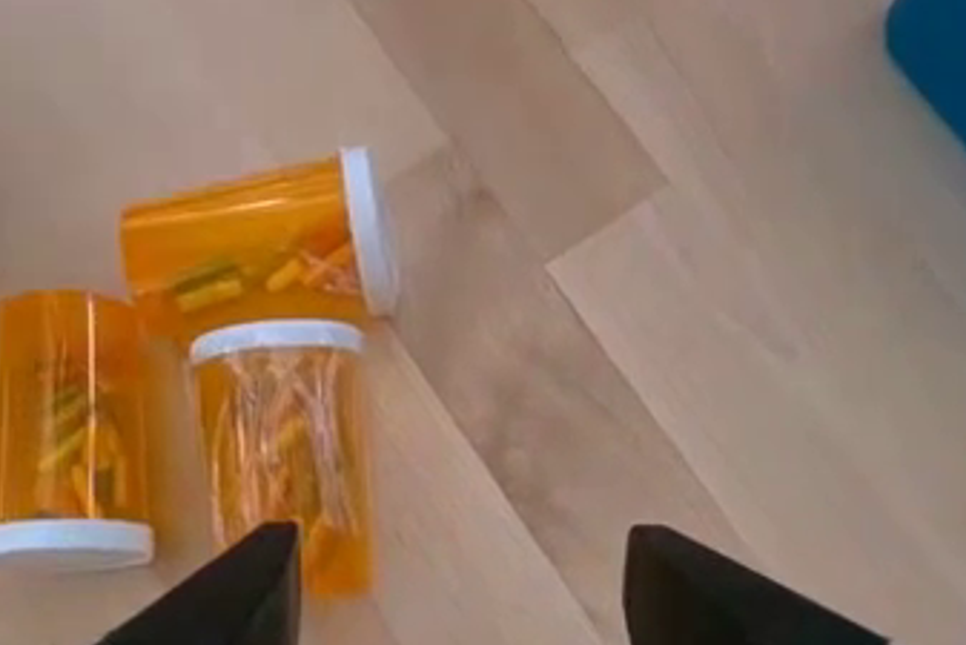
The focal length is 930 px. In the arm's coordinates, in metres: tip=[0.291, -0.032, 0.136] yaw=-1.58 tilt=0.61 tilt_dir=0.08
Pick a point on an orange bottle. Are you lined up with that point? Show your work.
Orange bottle: pixel (64, 520)
Going straight down, the gripper lands at: (448, 619)
Error right in the image ≈ -0.092 m
Error up in the image ≈ 0.021 m
Image right, in the arm's axes = (cos(yaw), sin(yaw)) = (cos(-1.58), sin(-1.58)) = (-0.009, -1.000)
Image up, in the arm's axes = (-sin(yaw), cos(yaw)) = (1.000, -0.009)
Move = error right * image right + error up * image up = -0.092 * (-0.009, -1.000) + 0.021 * (1.000, -0.009) = (0.022, 0.092) m
Goal = tip + move = (0.291, -0.032) + (0.022, 0.092) = (0.313, 0.060) m
Length of the move = sqrt(0.022^2 + 0.092^2) = 0.095 m
Lined up (within 0.02 m)? 0.095 >= 0.02, so no
